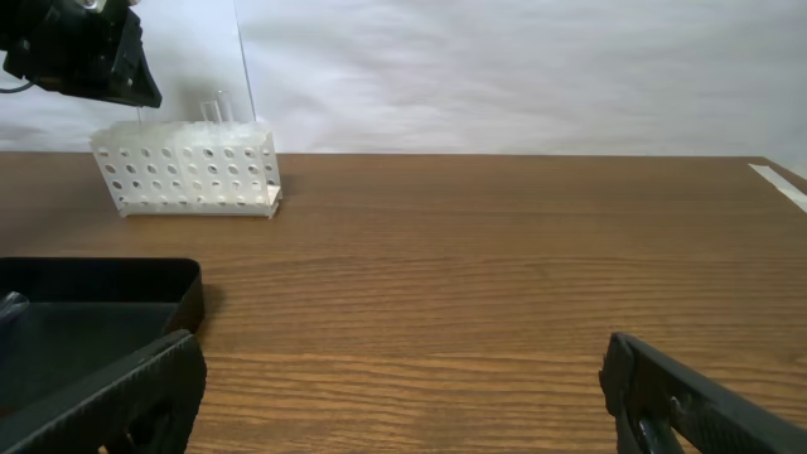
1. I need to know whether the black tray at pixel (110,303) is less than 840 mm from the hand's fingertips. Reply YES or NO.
YES
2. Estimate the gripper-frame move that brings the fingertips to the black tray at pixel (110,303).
252 mm to the left, then 146 mm down, then 200 mm forward
